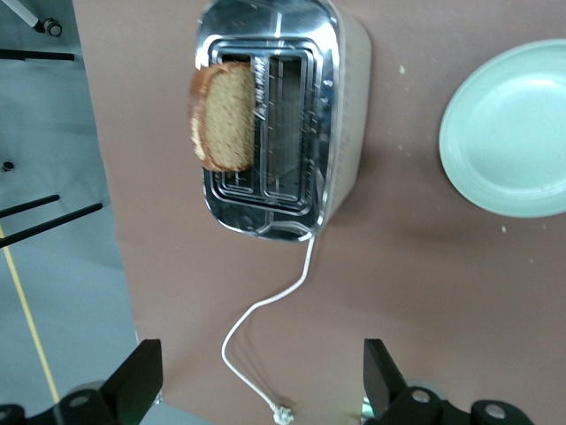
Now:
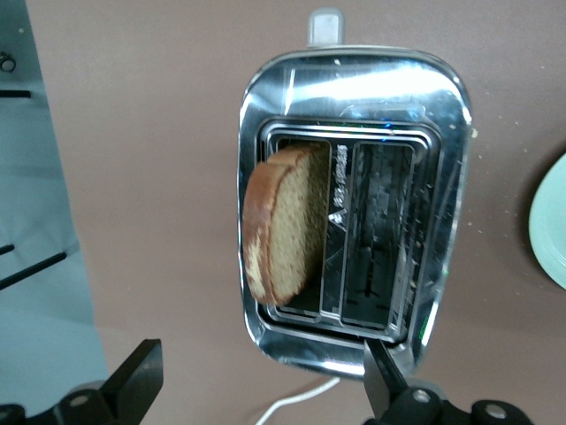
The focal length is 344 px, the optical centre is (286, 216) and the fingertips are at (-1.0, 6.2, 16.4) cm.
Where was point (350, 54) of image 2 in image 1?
out of view
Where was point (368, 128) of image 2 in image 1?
[274, 44]
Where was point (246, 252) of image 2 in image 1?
[190, 123]
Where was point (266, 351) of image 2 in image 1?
[219, 218]
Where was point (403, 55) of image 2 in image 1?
out of view
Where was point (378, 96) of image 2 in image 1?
[278, 18]
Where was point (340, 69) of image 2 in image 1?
[254, 0]
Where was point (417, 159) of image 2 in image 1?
[306, 65]
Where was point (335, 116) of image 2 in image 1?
[253, 35]
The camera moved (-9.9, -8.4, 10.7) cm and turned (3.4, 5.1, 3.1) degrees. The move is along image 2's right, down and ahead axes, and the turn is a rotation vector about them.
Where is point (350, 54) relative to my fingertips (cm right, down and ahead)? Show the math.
Same point in image 1: out of view, so can't triangulate
Depth by eye ≈ 20.5 cm
Right of the camera = (x − centre x) × depth / focal length = (350 − 286) × 20.5 / 344 = 3.8 cm
Down from the camera = (y − centre y) × depth / focal length = (54 − 216) × 20.5 / 344 = -9.7 cm
From the fingertips = (right, down, depth) − fingertips = (3.8, -9.7, 20.5) − (-1.0, 6.2, 16.4) = (4.8, -15.9, 4.1) cm
Between the fingers? no
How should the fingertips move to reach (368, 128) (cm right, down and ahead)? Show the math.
Same point in image 1: (274, 44)
Lens distortion: small
Without the rotation = (274, 44) rotated by (-3.4, -5.1, -3.1) degrees = (235, 69)
Disparity in x = 235 − 368 = -133 px
Pixels from centre = 235 − 286 = -51 px
Depth = (focal length × move right − pixels from centre × move ahead) / disparity = (344 × (-9.9) − (-51) × 10.7) / (-133) = (-3405.6 − (-545.7)) / (-133) = -2859.9 / (-133) = 21.5 cm
Right of the camera = (x − centre x) × depth / focal length = (368 − 286) × 21.5 / 344 = 5.1 cm
Down from the camera = (y − centre y) × depth / focal length = (128 − 216) × 21.5 / 344 = -5.5 cm
From the fingertips = (right, down, depth) − fingertips = (5.1, -5.5, 21.5) − (-1.0, 6.2, 16.4) = (6.1, -11.7, 5.1) cm
Between the fingers? no
